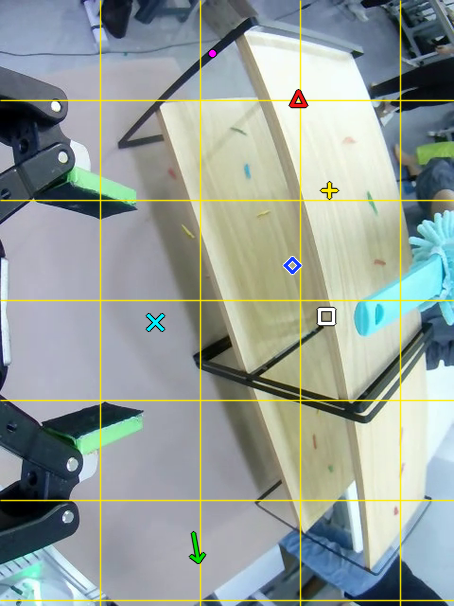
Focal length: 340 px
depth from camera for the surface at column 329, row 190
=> approximately 311 millimetres
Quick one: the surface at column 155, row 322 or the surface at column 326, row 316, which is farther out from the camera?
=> the surface at column 155, row 322
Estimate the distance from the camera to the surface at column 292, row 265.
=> approximately 537 millimetres
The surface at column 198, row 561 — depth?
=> approximately 641 millimetres
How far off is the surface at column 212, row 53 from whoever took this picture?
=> approximately 286 millimetres
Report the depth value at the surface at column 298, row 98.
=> approximately 288 millimetres
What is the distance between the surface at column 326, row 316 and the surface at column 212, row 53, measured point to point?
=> approximately 293 millimetres
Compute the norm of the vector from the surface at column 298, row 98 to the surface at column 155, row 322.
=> approximately 419 millimetres
